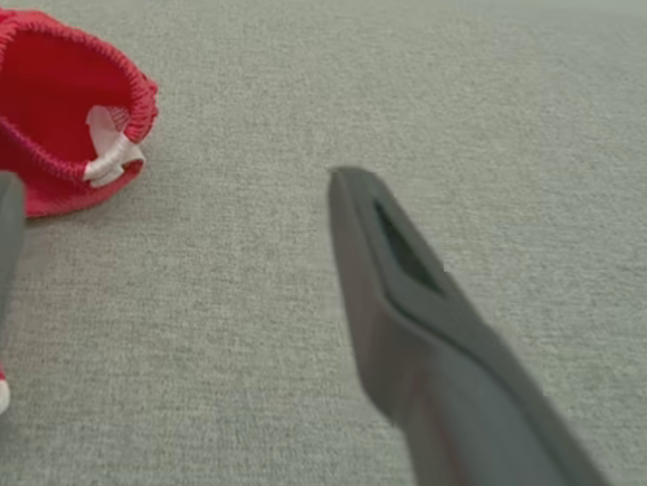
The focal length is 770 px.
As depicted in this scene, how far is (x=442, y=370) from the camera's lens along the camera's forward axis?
0.082m

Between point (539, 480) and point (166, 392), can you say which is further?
point (166, 392)

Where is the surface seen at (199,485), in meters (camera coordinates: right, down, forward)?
(-0.033, 0.063, 0.210)

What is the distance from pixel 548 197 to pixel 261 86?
12.9 cm

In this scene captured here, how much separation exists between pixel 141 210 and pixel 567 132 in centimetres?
20.7

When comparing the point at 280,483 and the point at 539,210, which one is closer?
the point at 280,483

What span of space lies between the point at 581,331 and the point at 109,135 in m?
0.167

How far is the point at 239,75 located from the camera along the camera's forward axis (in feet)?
1.186

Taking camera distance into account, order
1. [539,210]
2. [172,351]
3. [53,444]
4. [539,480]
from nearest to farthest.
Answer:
[539,480] < [53,444] < [172,351] < [539,210]

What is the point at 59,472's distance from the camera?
0.202m

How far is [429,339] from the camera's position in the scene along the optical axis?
8.5 centimetres

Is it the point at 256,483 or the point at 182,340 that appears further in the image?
the point at 182,340

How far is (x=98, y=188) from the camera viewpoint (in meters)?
0.259

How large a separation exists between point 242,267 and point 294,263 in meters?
0.019

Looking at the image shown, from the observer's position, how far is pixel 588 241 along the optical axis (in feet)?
1.043

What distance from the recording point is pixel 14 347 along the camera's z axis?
0.728 ft

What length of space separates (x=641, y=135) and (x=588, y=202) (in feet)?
0.255

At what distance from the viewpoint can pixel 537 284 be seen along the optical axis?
0.293 m

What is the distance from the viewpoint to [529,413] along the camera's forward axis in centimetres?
7.7

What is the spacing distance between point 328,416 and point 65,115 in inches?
4.97

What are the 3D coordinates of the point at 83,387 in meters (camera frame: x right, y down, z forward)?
(-0.069, 0.042, 0.220)

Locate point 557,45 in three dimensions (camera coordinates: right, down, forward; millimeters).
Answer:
(132, -114, 466)

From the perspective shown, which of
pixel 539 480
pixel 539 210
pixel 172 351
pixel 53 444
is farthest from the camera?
pixel 539 210
